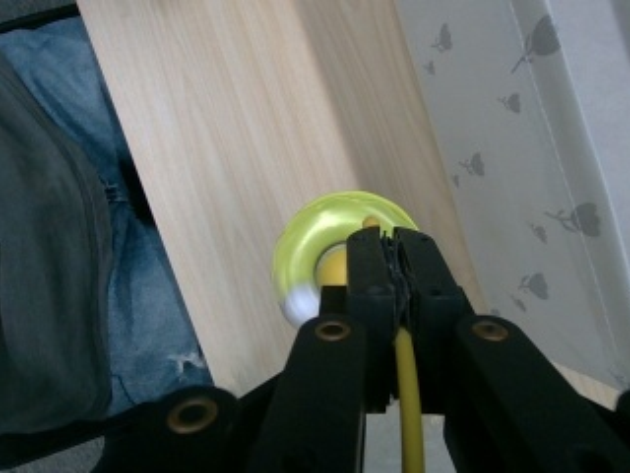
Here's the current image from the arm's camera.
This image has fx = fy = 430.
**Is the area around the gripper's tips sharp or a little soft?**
A little soft and grainy

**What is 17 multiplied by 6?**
It is 102

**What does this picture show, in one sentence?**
It shows a black gripper above a round, shiny yellow-green object on a light wooden surface.

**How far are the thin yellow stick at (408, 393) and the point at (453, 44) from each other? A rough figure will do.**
11 in

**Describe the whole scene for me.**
A black gripper reaches in from the bottom over a light wood-grain surface, with a shiny yellow-green ring-shaped object beneath its tips and a thin yellow rod-like piece between its arms. Blue denim and dark grey fabric are on the left. On the right is a pale surface with a grey leaf or heart-like pattern.

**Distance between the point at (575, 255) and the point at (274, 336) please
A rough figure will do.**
10 in

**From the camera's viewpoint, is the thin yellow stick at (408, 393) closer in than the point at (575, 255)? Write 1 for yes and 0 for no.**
1

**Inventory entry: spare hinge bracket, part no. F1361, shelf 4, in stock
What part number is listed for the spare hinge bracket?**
The part number listed is F1361.

